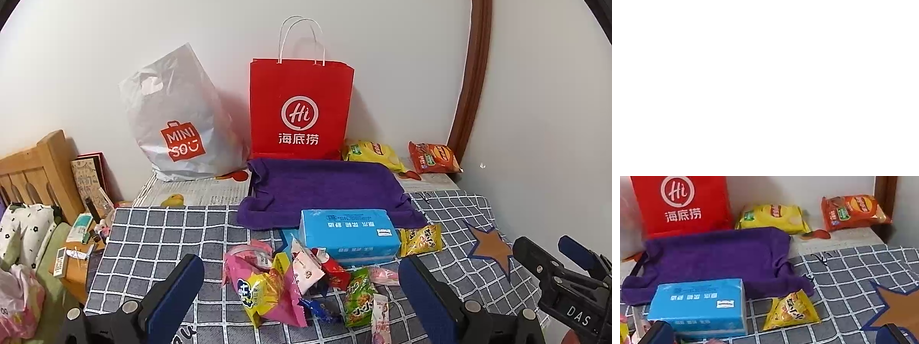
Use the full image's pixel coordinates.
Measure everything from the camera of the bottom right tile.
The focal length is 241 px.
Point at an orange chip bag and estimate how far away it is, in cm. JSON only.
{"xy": [854, 212], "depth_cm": 63.0}
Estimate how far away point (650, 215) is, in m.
0.536
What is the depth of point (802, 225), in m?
0.608
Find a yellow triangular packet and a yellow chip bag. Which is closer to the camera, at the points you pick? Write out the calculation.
Yellow triangular packet: pixel (793, 312), depth: about 35.7 cm
Yellow chip bag: pixel (774, 218), depth: about 60.8 cm
Depths: 35.7 < 60.8
Closer to the camera: yellow triangular packet
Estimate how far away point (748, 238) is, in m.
0.577
